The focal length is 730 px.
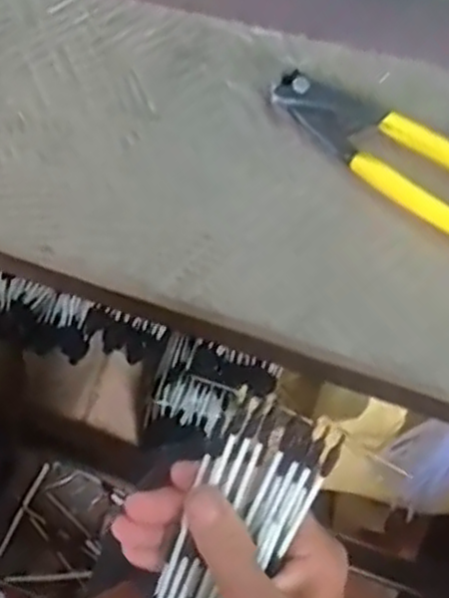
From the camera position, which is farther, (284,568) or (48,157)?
(48,157)

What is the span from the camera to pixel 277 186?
1.273 feet

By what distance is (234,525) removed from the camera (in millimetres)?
301

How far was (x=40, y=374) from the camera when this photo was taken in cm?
99.3

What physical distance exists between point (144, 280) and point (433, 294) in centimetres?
14.4

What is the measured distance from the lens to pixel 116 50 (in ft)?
1.380

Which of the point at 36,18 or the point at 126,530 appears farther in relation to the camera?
the point at 36,18

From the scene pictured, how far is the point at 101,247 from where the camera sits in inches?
14.29

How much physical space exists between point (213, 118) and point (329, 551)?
0.232 m

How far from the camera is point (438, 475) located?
0.812 metres

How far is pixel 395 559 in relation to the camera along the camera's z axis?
1041mm

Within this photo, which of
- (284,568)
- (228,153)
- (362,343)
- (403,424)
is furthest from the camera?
(403,424)

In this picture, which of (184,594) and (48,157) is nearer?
(184,594)

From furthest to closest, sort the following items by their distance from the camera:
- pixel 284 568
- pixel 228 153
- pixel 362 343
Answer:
1. pixel 228 153
2. pixel 362 343
3. pixel 284 568

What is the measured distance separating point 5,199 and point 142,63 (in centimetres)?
11.5

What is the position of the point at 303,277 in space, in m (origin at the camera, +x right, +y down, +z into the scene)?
(0.038, -0.010, 0.362)

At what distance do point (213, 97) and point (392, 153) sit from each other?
0.103 meters

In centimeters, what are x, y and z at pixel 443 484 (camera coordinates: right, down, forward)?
(24.5, 20.9, 83.5)

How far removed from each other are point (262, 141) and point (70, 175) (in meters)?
0.106

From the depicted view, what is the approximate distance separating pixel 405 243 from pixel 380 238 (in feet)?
0.044

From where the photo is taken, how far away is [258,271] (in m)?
0.362

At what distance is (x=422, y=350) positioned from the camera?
0.357 metres

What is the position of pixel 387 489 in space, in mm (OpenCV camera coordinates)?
(211, 248, 958)
